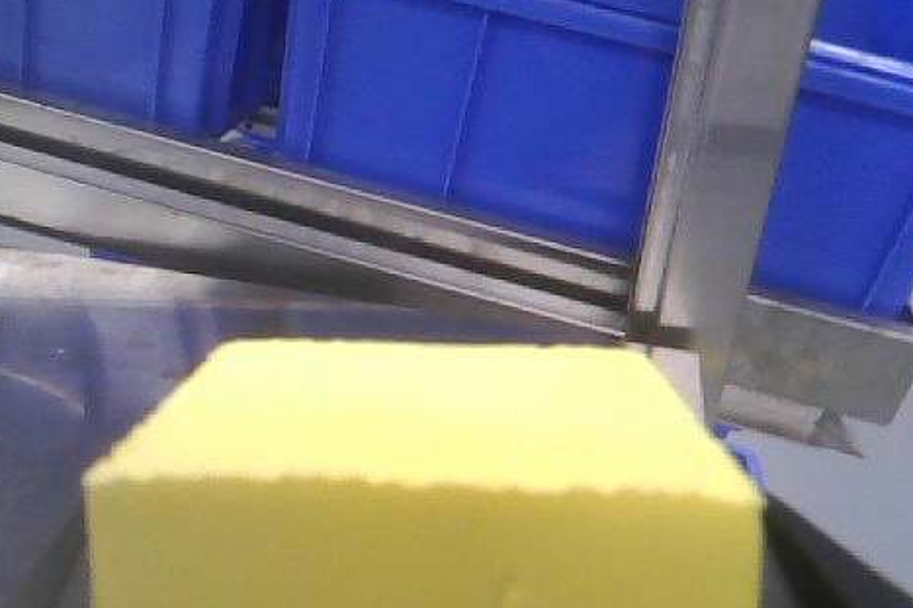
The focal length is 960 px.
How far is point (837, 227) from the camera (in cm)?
61.9
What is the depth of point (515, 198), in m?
0.651
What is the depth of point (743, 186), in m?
0.544
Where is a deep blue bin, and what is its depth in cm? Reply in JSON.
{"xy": [499, 100], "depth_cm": 62.5}
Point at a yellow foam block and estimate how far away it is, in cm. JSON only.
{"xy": [399, 569], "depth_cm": 7.6}
